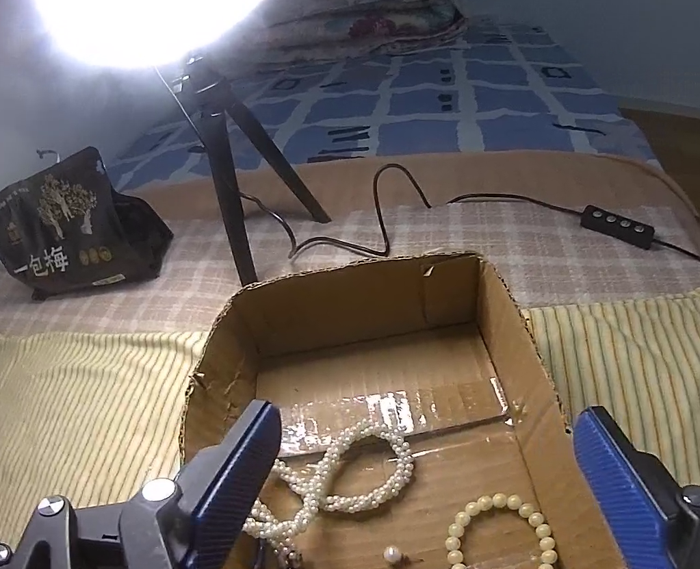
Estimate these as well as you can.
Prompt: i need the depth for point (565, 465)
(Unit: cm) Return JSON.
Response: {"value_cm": 15.8}

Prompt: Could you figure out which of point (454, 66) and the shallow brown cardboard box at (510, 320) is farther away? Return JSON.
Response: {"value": "point (454, 66)"}

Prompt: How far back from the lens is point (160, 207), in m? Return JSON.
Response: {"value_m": 0.523}

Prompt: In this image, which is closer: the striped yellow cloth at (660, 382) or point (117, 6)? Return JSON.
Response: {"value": "striped yellow cloth at (660, 382)"}

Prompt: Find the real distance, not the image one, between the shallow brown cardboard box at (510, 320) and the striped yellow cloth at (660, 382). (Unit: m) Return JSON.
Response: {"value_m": 0.117}

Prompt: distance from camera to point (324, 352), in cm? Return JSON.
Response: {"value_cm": 28.6}

